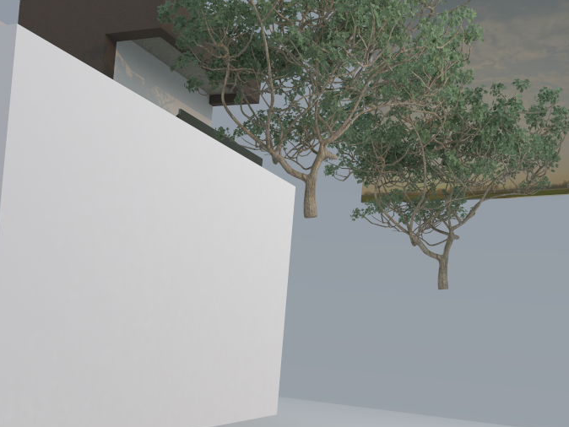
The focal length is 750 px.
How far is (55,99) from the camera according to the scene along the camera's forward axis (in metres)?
4.27

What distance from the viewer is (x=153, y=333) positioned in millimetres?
5246

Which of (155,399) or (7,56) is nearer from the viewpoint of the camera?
(7,56)

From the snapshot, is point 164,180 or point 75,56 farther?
point 75,56

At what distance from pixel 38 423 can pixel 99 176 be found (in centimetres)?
156

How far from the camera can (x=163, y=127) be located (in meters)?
5.38

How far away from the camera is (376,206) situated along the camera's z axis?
61.6 ft

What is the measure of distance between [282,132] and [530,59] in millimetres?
12899

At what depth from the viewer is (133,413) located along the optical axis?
16.4 ft

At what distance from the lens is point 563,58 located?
66.1 ft

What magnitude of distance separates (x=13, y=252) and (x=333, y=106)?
22.0 ft

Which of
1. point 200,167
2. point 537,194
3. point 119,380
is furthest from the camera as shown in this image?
point 537,194

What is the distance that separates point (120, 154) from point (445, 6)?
19181 millimetres

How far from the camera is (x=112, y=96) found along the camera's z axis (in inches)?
189

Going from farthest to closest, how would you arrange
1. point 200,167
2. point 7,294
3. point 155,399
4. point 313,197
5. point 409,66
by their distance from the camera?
point 409,66
point 313,197
point 200,167
point 155,399
point 7,294

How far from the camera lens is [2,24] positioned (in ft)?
43.6

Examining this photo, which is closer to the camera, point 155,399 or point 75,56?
point 155,399

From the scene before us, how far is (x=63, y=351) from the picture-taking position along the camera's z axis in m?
4.30

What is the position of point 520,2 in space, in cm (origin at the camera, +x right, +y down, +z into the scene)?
(622, -551, 2118)

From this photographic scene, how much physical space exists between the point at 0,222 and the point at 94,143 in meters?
0.96

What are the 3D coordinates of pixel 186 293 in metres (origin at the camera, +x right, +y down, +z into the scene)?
(-0.76, 0.61, 5.69)

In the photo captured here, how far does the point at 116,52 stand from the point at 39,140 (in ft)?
26.5

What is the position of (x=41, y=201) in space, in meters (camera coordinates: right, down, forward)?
(-1.36, -0.07, 4.14)
